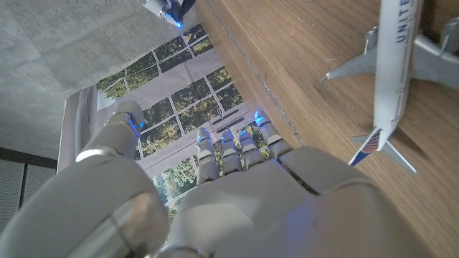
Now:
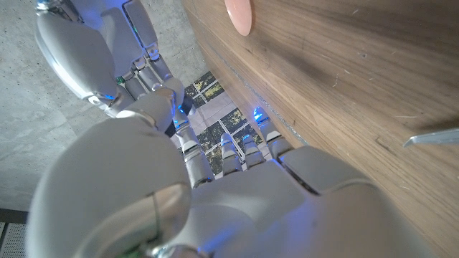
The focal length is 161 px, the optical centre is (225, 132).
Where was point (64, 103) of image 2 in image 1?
[36, 35]
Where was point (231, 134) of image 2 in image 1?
[215, 92]
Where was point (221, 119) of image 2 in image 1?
[206, 76]
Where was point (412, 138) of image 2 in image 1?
[327, 75]
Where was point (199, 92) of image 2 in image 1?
[187, 46]
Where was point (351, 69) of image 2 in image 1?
[301, 16]
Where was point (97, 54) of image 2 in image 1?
out of view
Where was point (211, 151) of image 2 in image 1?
[194, 105]
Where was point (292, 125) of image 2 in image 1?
[264, 80]
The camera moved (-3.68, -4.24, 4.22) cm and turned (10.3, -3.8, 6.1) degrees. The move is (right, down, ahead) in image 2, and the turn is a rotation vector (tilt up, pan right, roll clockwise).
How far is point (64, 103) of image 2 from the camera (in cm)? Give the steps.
In image 1: (36, 35)
Lens distortion: small, but non-square pixels can throw off triangulation
Depth ~ 81.1 cm
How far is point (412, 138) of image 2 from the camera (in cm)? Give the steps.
In image 1: (327, 75)
Lens distortion: small
Without the rotation = (327, 75) rotated by (-10.3, 3.8, -6.1) degrees = (332, 93)
Shift in x = 332 - 412 = -80 px
Pixels from centre = 332 - 225 = 107 px
Depth = (focal length * move right - pixels from centre * move ahead) / shift = (161 * (-3.68) - 107 * 4.22) / (-80) = (-592.48 - 451.54) / (-80) = -1044.02 / (-80) = 13.1 cm
